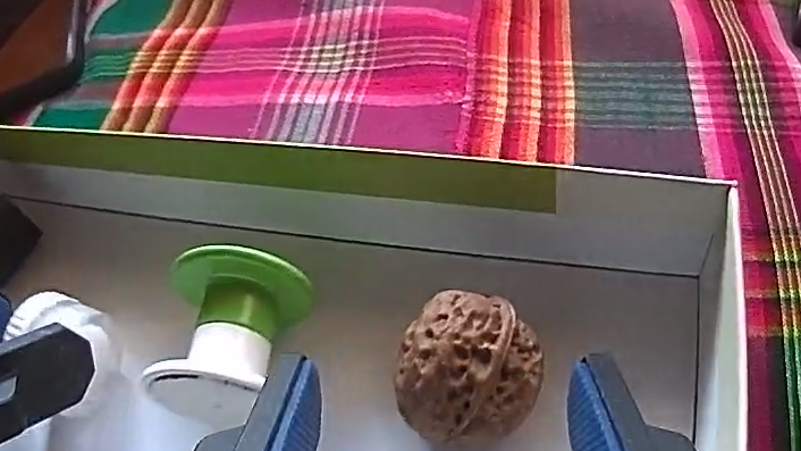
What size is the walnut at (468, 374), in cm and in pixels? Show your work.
Actual size: about 2.8 cm
Edges: (458, 439), (482, 295)
Size in the image = sqrt((482 - 458)^2 + (439 - 295)^2) = 146 px
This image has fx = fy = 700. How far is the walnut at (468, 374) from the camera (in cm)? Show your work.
Depth = focal length * actual size / size in the image = 700 * 2.8 / 146 = 13.4 cm
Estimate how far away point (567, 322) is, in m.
0.16
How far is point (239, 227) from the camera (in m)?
0.18
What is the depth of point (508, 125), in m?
0.20
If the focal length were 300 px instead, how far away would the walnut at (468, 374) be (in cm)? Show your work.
Depth = focal length * actual size / size in the image = 300 * 2.8 / 146 = 5.8 cm
